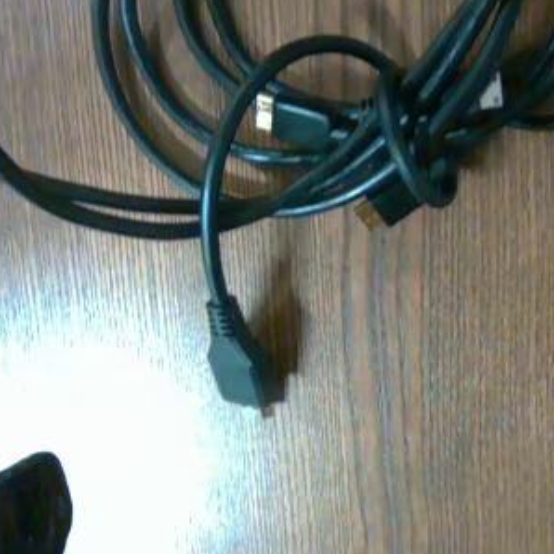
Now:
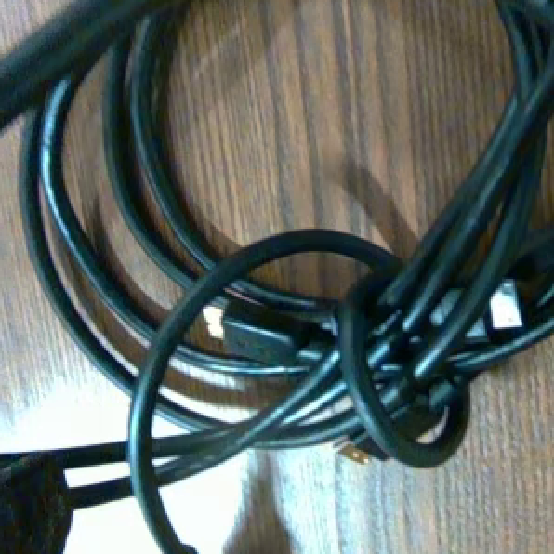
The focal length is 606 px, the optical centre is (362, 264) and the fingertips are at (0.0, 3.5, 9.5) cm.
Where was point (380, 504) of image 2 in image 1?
[377, 278]
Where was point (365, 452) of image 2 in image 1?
[378, 215]
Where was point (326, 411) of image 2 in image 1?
[348, 180]
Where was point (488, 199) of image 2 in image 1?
[486, 9]
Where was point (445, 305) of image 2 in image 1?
[449, 89]
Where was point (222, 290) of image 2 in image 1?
[267, 84]
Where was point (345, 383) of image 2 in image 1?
[375, 143]
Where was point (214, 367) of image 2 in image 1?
[252, 157]
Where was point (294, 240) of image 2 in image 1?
[327, 43]
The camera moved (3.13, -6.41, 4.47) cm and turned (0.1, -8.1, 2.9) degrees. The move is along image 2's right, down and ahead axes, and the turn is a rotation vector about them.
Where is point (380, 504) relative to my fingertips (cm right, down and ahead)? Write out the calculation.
In image 1: (377, 278)
Lens distortion: small
Without the rotation = (377, 278) rotated by (-0.1, 8.1, -2.9) degrees = (464, 276)
Shift in y = 276 - 504 = -228 px
Pixels from centre = 276 - 264 = 12 px
Depth = (focal length * move down - pixels from centre * move ahead) / shift = (606 * (-6.41) - 12 * 4.47) / (-228) = (-3884.46 - 53.64) / (-228) = -3938.1 / (-228) = 17.3 cm
Right of the camera = (x - centre x) * depth / focal length = (380 - 362) * 17.3 / 606 = 0.5 cm
Down from the camera = (y - centre y) * depth / focal length = (504 - 264) * 17.3 / 606 = 6.9 cm
Offset = (right, down, depth) - fingertips = (0.5, 6.9, 17.3) - (0.0, 3.5, 9.5) = (0.5, 3.4, 7.8) cm
If I closed now, would that point be between the fingertips? no
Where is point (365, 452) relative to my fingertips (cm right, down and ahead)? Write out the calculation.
In image 1: (378, 215)
Lens distortion: small
Without the rotation = (378, 215) rotated by (-0.1, 8.1, -2.9) degrees = (462, 212)
Shift in y = 212 - 452 = -240 px
Pixels from centre = 212 - 264 = -52 px
Depth = (focal length * move down - pixels from centre * move ahead) / shift = (606 * (-6.41) - (-52) * 4.47) / (-240) = (-3884.46 - (-232.44)) / (-240) = -3652.02 / (-240) = 15.2 cm
Right of the camera = (x - centre x) * depth / focal length = (365 - 362) * 15.2 / 606 = 0.1 cm
Down from the camera = (y - centre y) * depth / focal length = (452 - 264) * 15.2 / 606 = 4.7 cm
Offset = (right, down, depth) - fingertips = (0.1, 4.7, 15.2) - (0.0, 3.5, 9.5) = (0.1, 1.2, 5.7) cm
If I closed now, would that point be between the fingertips? no
